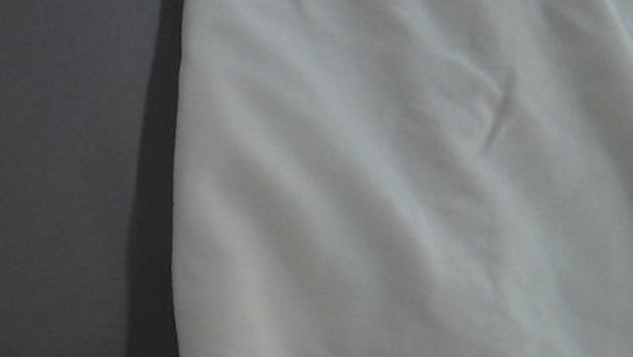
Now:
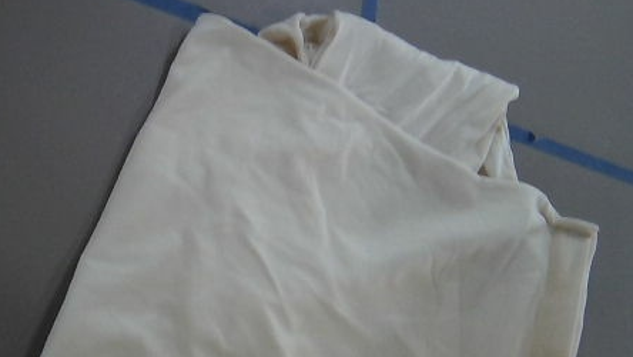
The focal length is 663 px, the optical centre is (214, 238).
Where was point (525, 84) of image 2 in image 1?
out of view
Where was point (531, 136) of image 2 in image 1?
out of view
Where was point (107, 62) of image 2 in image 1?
out of view
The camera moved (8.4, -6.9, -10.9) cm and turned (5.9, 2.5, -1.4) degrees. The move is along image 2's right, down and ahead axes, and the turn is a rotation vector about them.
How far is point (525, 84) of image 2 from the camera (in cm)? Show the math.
Same point in image 1: out of view, so can't triangulate
Estimated depth ≈ 43.4 cm
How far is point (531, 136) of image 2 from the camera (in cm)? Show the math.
Same point in image 1: out of view, so can't triangulate
Estimated depth ≈ 42.8 cm
